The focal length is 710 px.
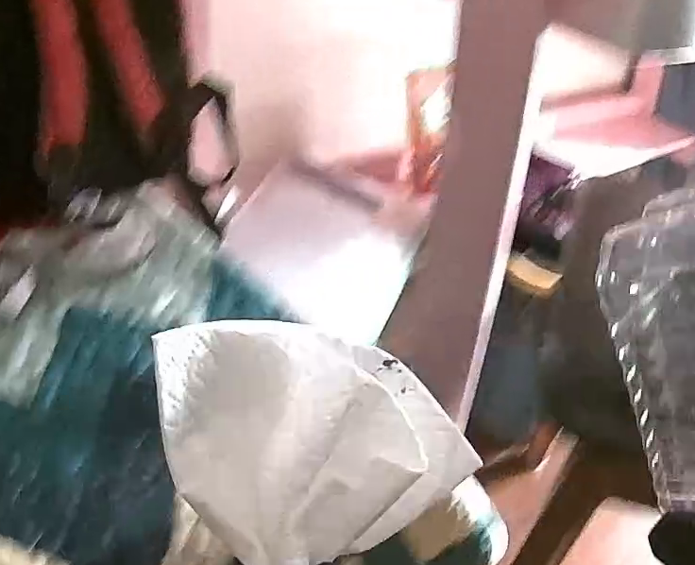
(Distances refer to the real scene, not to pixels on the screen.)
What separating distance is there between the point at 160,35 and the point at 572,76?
968mm

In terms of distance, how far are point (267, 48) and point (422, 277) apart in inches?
18.54

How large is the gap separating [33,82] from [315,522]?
606 mm

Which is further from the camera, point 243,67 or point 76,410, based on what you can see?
point 243,67

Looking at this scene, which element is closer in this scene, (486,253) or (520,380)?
(486,253)

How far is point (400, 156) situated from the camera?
1082mm

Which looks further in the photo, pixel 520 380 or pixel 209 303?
pixel 520 380

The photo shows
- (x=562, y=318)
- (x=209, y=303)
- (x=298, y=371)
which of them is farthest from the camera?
(x=209, y=303)

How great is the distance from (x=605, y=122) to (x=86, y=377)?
1.270 meters

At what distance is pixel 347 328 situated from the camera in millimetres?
753

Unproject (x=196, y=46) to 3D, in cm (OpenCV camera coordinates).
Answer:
(-15.6, -25.9, 72.2)

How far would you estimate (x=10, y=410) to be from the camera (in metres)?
0.480

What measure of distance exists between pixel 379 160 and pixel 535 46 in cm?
64.0

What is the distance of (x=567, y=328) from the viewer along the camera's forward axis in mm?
507

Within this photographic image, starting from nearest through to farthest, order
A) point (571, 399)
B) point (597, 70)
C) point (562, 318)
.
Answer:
point (571, 399), point (562, 318), point (597, 70)

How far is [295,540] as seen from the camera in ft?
0.418

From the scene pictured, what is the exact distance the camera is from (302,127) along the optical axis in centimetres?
99.9

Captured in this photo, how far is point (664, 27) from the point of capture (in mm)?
393

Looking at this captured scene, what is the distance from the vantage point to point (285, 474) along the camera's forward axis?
132 mm

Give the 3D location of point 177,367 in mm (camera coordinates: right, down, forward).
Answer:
(-34, 17, 138)

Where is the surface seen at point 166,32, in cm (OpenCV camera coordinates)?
(-18.0, -26.4, 68.4)

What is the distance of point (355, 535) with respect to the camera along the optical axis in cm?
13.0

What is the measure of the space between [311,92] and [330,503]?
2.976 feet
